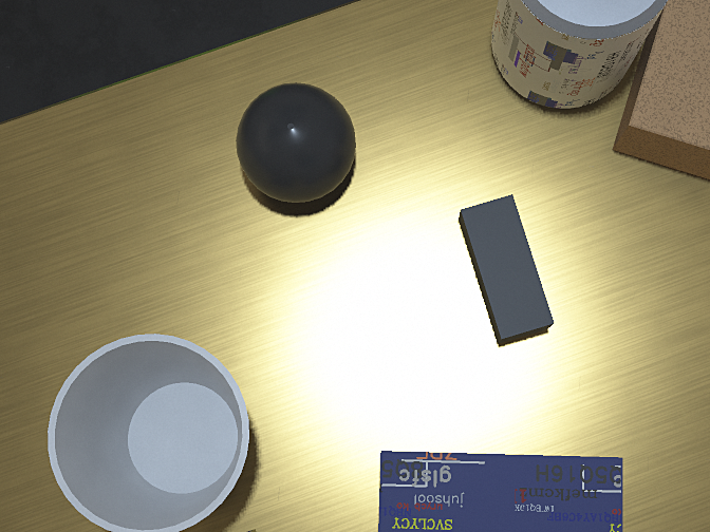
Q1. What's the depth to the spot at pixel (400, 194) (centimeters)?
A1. About 60 cm

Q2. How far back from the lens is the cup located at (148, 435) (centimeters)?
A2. About 58 cm

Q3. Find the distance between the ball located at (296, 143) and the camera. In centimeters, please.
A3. About 55 cm

